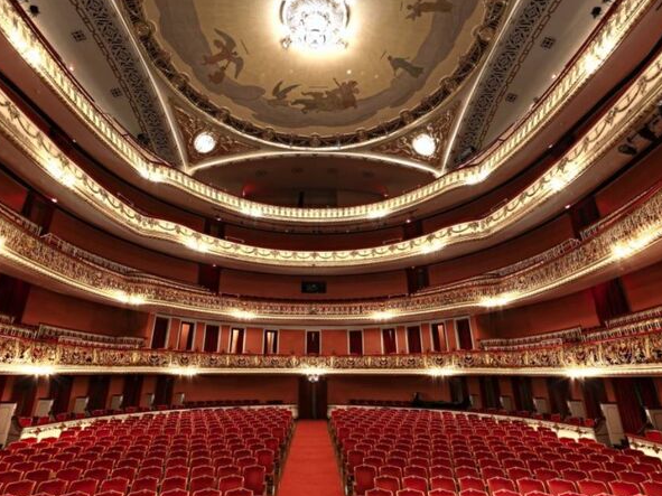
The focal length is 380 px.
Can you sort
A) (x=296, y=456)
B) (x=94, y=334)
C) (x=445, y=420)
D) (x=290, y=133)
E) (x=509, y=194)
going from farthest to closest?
(x=290, y=133)
(x=509, y=194)
(x=94, y=334)
(x=445, y=420)
(x=296, y=456)

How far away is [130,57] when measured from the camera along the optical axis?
1499 centimetres

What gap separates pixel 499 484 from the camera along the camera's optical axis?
4965 mm

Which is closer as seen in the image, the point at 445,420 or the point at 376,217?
the point at 445,420

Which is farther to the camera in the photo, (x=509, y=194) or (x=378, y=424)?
(x=509, y=194)

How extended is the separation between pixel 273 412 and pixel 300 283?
8931 mm

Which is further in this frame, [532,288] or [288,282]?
[288,282]

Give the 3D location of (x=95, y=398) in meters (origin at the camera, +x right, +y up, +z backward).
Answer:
(-8.50, -5.42, -13.45)

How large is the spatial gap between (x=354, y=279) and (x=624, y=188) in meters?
12.9

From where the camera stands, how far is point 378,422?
1056 centimetres

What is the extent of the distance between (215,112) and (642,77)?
16.4 metres

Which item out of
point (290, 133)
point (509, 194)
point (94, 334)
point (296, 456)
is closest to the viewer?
point (296, 456)

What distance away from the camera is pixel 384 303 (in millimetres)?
18352

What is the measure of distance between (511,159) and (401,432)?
11.2 meters

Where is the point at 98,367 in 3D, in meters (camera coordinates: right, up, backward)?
(-7.36, -3.79, -11.77)

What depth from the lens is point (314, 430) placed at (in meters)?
13.9

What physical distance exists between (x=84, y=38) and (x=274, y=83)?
7.58 m

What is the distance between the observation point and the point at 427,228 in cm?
2060

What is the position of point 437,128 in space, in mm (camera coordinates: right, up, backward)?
(5315, 5999, -19067)

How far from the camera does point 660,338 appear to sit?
740 centimetres

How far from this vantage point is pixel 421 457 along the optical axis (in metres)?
6.43

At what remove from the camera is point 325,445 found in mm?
10684

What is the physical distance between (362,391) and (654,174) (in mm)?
14389
